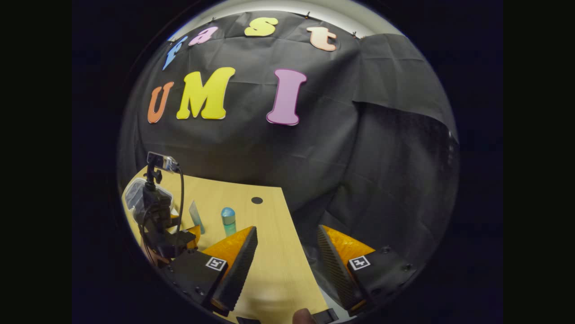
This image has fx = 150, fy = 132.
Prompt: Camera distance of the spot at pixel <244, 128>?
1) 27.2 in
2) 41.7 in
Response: 1

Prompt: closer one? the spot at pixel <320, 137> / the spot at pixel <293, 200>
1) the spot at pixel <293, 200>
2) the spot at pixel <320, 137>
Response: 2

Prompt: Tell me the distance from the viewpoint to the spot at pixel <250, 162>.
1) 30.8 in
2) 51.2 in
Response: 1

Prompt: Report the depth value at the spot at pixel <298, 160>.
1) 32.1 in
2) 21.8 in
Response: 1

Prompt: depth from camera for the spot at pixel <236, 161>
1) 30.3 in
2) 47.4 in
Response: 1

